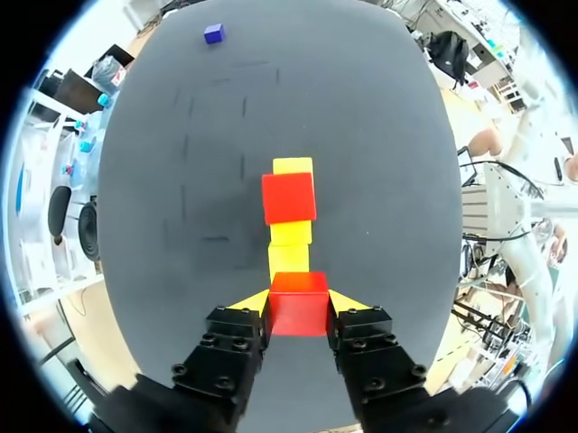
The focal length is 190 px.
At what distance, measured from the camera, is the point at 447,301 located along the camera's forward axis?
0.858ft

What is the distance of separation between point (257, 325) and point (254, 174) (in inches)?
7.41

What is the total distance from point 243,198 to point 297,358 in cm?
24.8

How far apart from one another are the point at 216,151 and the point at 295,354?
0.31 meters

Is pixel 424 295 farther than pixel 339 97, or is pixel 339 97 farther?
pixel 424 295

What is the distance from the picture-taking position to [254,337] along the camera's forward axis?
65mm

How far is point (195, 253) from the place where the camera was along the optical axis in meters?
0.22

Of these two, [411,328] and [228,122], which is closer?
[228,122]

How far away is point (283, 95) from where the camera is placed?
22.5cm

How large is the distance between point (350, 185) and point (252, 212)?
129 mm

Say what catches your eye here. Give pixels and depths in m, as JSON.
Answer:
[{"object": "held red cube", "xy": [297, 312], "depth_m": 0.096}]

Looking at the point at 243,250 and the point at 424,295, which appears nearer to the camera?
the point at 243,250

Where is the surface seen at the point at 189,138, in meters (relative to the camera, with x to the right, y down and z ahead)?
(-0.151, -0.114, 0.215)

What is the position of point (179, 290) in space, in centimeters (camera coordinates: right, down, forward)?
(-16.7, 9.8, 21.8)

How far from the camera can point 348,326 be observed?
6.3 cm

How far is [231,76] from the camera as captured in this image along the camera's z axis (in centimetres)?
21.7

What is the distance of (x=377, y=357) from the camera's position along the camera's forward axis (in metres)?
0.05

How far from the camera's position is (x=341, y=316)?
2.82 inches
